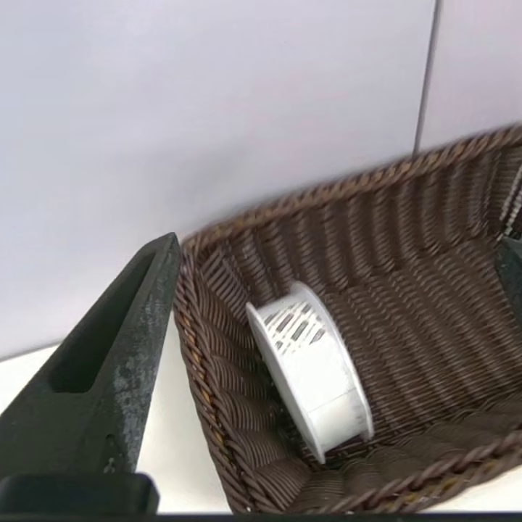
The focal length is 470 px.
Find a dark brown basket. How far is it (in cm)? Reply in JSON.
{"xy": [383, 236], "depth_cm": 36.8}
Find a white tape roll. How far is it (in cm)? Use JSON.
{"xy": [296, 332], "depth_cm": 26.1}
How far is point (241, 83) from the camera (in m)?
0.25
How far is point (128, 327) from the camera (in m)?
0.09
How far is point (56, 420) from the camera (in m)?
0.07
